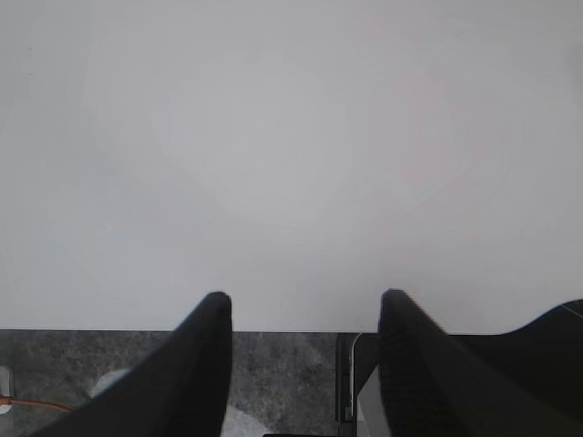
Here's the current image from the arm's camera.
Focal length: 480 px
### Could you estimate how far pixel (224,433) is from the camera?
approximately 113.5 centimetres

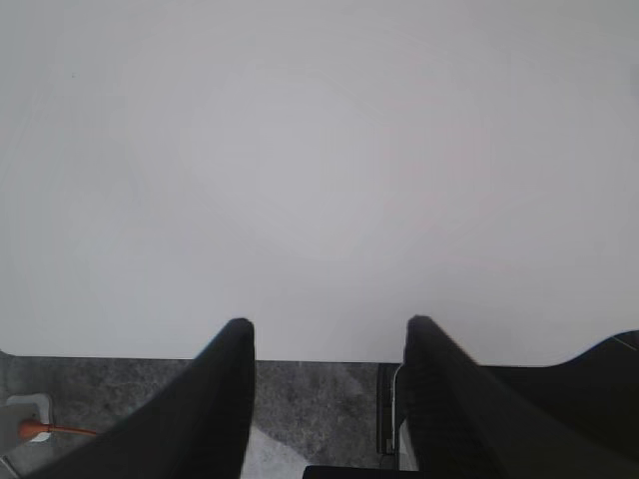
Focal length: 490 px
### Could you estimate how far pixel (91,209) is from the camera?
approximately 34.5 centimetres

